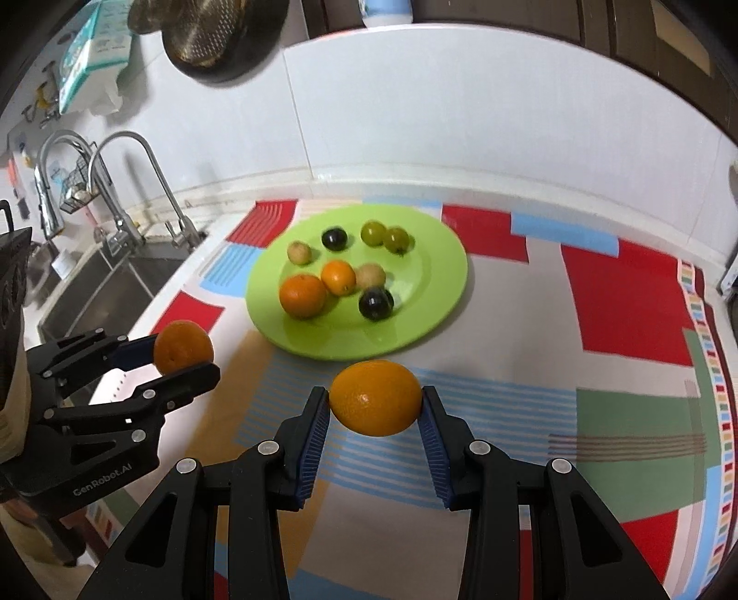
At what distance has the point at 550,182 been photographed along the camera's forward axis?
26.7cm

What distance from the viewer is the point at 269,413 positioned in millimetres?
200

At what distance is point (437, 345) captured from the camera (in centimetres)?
22.2

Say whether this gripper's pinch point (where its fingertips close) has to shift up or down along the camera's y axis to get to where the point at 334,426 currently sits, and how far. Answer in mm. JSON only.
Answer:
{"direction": "down", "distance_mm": 41}

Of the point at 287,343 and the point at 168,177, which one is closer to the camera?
the point at 287,343

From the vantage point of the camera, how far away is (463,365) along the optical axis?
207mm

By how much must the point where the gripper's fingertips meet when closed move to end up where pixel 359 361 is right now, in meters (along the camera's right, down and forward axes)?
(-0.012, -0.003, 0.088)

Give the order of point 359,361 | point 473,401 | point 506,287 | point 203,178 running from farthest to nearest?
1. point 203,178
2. point 506,287
3. point 359,361
4. point 473,401

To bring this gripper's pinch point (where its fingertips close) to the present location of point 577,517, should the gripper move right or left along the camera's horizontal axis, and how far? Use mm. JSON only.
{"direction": "right", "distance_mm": 53}

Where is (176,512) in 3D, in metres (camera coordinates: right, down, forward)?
(-0.047, 0.046, 0.043)

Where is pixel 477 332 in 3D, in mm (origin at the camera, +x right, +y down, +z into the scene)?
(86, 12, 225)

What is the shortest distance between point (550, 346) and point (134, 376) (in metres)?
0.412

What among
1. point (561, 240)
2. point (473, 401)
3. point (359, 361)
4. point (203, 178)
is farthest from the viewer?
point (203, 178)

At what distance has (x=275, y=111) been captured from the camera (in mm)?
293

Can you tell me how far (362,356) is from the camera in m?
0.203

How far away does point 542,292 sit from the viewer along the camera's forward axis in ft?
0.794

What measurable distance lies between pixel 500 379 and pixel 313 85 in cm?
37.5

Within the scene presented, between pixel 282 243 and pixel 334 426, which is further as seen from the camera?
pixel 282 243

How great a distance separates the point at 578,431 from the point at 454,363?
0.115 m

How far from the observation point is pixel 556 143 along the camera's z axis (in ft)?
0.743

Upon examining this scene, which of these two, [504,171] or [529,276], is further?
[504,171]

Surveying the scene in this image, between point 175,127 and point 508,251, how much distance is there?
56.9 cm

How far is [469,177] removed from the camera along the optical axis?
30.2 cm

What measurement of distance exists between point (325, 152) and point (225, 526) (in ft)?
1.380

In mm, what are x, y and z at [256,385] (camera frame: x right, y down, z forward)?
(-97, 56, 217)

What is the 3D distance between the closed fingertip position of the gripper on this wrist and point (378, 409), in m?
0.029

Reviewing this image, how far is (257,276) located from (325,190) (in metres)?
0.169
